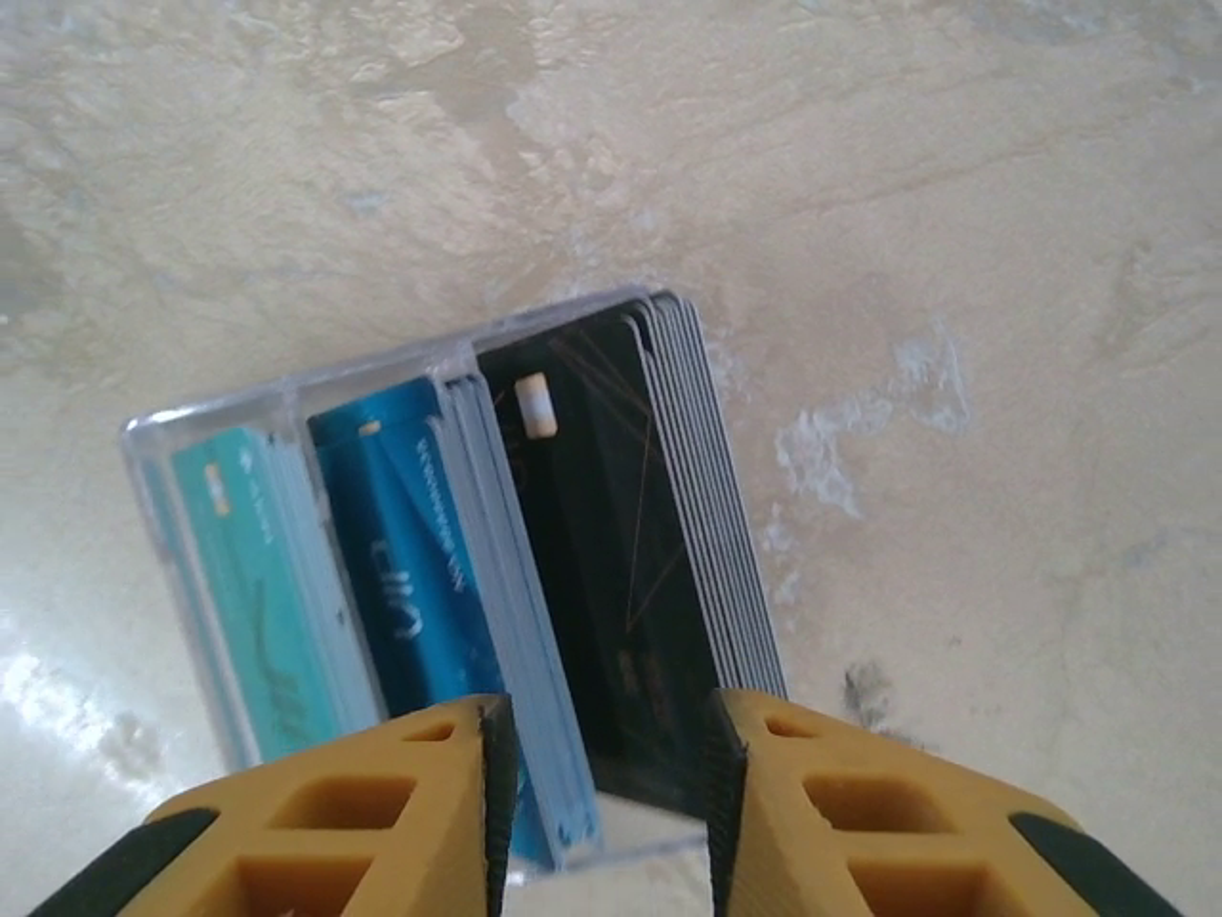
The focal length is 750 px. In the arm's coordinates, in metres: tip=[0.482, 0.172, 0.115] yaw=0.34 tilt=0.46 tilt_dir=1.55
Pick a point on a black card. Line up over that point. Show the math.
Black card: at (602, 556)
Spot straight below the gripper: (569, 626)
Error right in the image ~ 0.005 m
Error up in the image ~ 0.014 m
Image right, in the arm's axes = (cos(yaw), sin(yaw)) = (cos(0.34), sin(0.34)) = (0.943, 0.333)
Image up, in the arm's axes = (-sin(yaw), cos(yaw)) = (-0.333, 0.943)
Move = error right * image right + error up * image up = 0.005 * (0.943, 0.333) + 0.014 * (-0.333, 0.943) = (0.000, 0.015) m
Target = tip + move = (0.482, 0.172) + (0.000, 0.015) = (0.482, 0.187) m
Distance to move = sqrt(0.000**2 + 0.015**2) = 0.015 m
Lined up before the move (within 0.02 m)? 0.015 < 0.02, so yes
